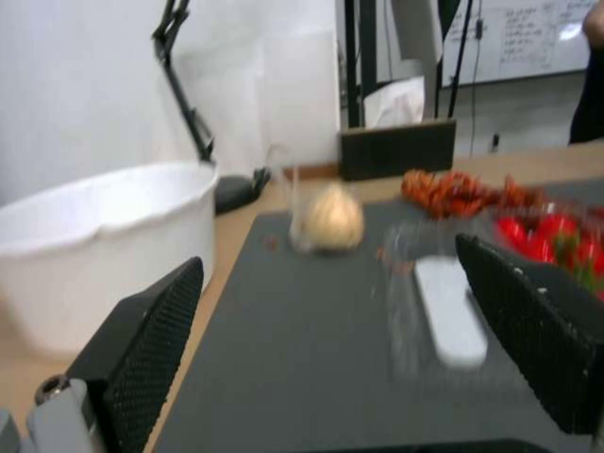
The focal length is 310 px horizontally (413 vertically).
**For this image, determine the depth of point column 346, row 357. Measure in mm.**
241

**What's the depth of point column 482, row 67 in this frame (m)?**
2.345

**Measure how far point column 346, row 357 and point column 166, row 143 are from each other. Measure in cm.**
69.0

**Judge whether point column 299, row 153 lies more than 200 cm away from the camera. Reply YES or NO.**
NO

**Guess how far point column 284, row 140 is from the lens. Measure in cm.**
70.9

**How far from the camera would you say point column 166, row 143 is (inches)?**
30.2

